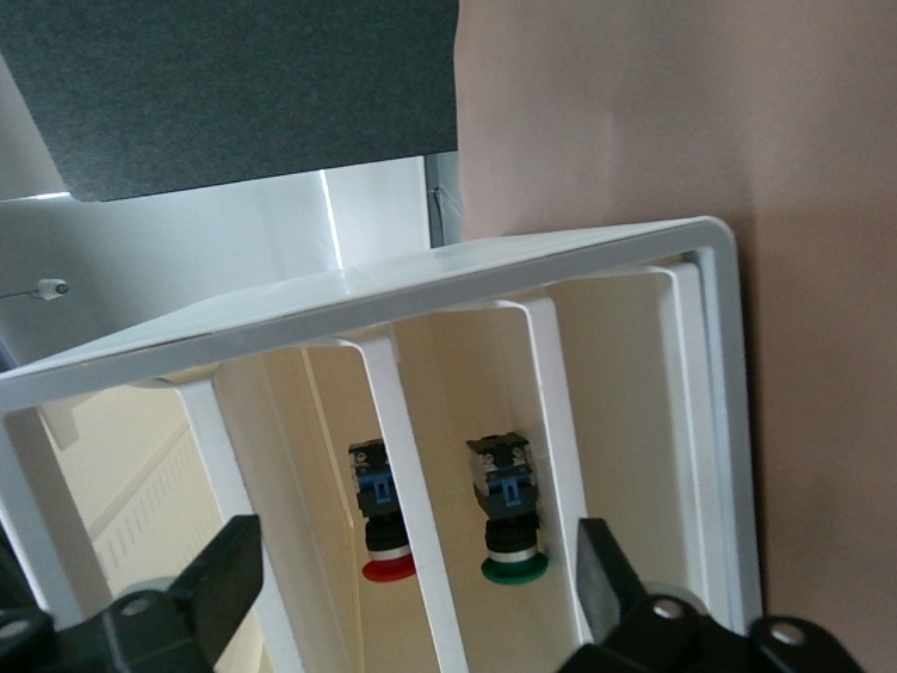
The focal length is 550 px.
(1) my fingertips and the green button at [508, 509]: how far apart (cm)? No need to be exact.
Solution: 14 cm
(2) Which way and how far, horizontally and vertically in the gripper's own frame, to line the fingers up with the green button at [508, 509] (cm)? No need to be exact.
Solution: right by 4 cm, down by 4 cm
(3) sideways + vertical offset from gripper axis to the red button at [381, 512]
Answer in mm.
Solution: left by 30 mm, down by 46 mm
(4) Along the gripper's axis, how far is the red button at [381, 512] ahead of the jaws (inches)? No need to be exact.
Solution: 5 in
